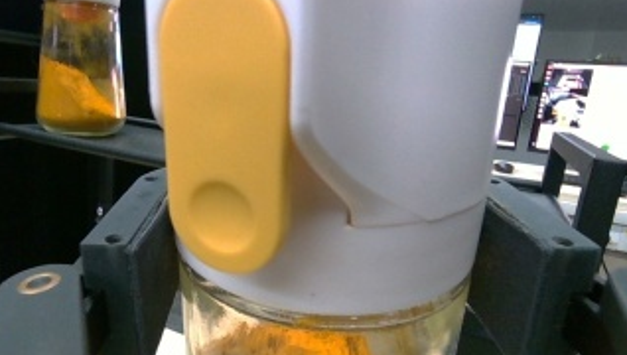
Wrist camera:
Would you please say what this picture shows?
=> A gripper with dark jaws holds a glass jar with a white lid and a yellow flap, while another jar of orange powder sits on a shelf and lit screens are visible behind.
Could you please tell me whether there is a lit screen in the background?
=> Yes, there is.
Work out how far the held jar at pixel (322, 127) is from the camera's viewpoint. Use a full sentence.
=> The distance between the camera and the held jar at pixel (322, 127) comes out to 2.2 in.
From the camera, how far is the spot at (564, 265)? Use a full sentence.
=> The depth at the spot at (564, 265) is 3.0 in.
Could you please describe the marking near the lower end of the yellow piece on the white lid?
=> It has a round, shallow dimple near its lower end.
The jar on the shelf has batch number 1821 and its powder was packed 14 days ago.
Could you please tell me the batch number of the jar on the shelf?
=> Batch number 1821.
